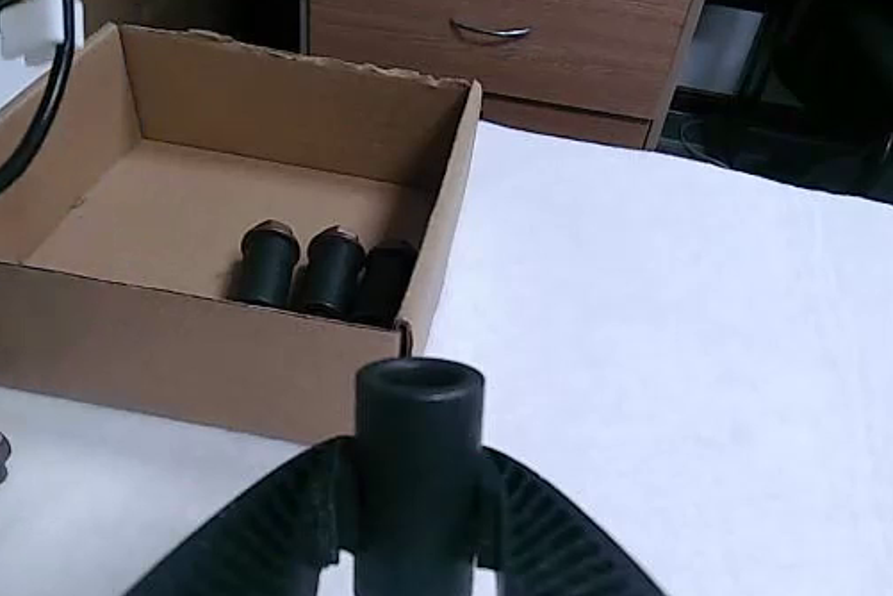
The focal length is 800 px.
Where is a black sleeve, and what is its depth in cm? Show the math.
Location: (417, 438)
Endpoints: (359, 485), (485, 495)
Size in the image = √((485 − 359)² + (495 − 485)²) = 126 px
Real size ≈ 2.0 cm
Distance from the camera = focal length × real size / size in the image = 800 × 2.0 / 126 = 12.7 cm
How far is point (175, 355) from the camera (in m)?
0.232
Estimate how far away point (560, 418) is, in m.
0.272
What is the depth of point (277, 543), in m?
0.107
